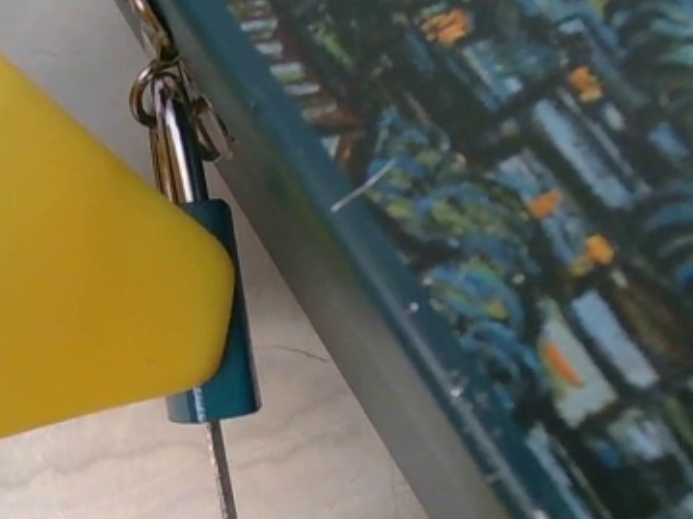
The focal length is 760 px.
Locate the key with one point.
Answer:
[224, 492]

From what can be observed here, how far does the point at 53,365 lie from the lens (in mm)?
60

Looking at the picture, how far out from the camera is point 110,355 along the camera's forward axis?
0.066 m

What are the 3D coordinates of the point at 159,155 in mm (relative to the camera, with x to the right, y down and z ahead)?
(-22, -12, 87)

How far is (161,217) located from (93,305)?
11 millimetres

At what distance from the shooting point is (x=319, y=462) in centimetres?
13.1

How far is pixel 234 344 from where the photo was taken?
0.267ft

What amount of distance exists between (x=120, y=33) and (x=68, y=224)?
0.125 metres

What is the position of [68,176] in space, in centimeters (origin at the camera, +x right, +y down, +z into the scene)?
(-2.3, -0.7, 6.1)

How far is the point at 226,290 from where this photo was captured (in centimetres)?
7.9

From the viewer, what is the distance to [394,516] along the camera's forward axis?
12.6cm

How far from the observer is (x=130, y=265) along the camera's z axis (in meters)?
0.068

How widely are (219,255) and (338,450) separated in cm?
6.5

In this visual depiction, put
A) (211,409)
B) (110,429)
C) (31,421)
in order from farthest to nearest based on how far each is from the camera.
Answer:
1. (110,429)
2. (211,409)
3. (31,421)

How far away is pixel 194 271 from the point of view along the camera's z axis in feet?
0.244

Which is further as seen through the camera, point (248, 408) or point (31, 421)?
point (248, 408)

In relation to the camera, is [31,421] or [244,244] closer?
[31,421]

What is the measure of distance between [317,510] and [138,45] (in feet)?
0.359
